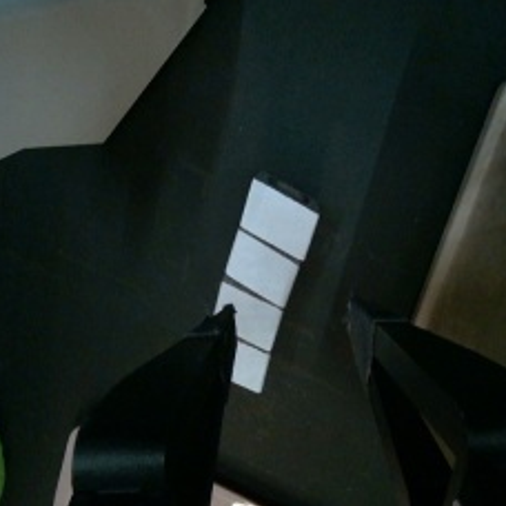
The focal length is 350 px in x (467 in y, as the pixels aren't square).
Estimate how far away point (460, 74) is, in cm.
19.5
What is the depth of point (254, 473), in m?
0.271
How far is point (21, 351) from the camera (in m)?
0.268
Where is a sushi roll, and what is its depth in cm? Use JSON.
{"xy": [269, 271], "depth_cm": 19.5}
